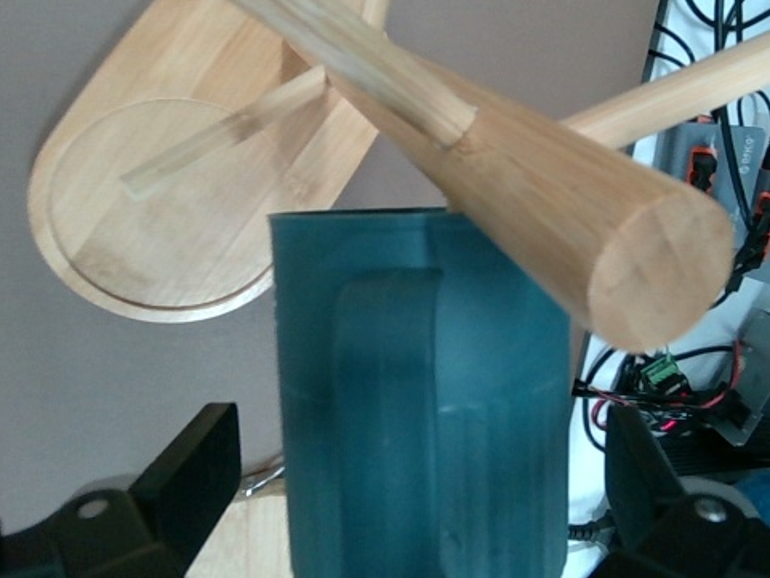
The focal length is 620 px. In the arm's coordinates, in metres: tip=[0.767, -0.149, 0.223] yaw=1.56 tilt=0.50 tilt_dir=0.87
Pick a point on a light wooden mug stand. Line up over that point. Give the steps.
Light wooden mug stand: at (425, 122)
Where the gripper would land: (422, 441)
Error right in the picture: about -0.002 m
Error up in the picture: about 0.091 m
Picture right, in the arm's axes = (cos(yaw), sin(yaw)) = (cos(1.56), sin(1.56)) = (0.011, 1.000)
Picture up, in the arm's axes = (-sin(yaw), cos(yaw)) = (-1.000, 0.011)
Move = error right * picture right + error up * picture up = -0.002 * (0.011, 1.000) + 0.091 * (-1.000, 0.011) = (-0.091, -0.001) m
New position = tip + move = (0.767, -0.149) + (-0.091, -0.001) = (0.676, -0.150) m
Distance to move = sqrt((-0.091)^2 + (-0.001)^2) = 0.091 m
Lined up already (within 0.02 m)? 0.091 >= 0.02, so no
